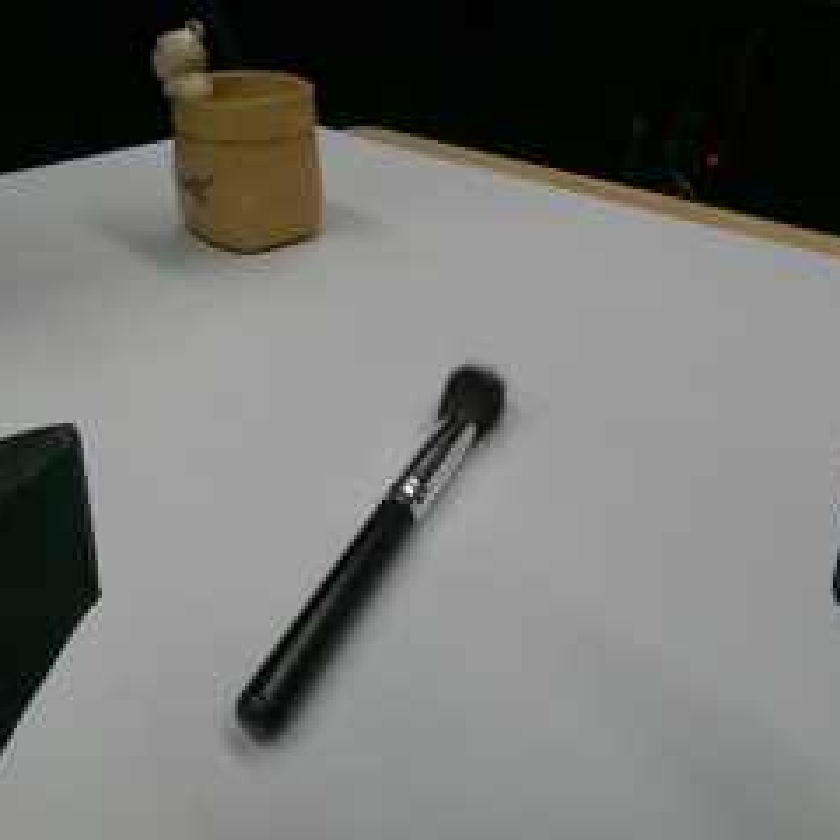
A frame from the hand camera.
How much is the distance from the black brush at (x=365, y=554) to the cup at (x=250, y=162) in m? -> 0.251 meters.
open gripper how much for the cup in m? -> 0.072 meters.
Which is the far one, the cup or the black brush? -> The cup.
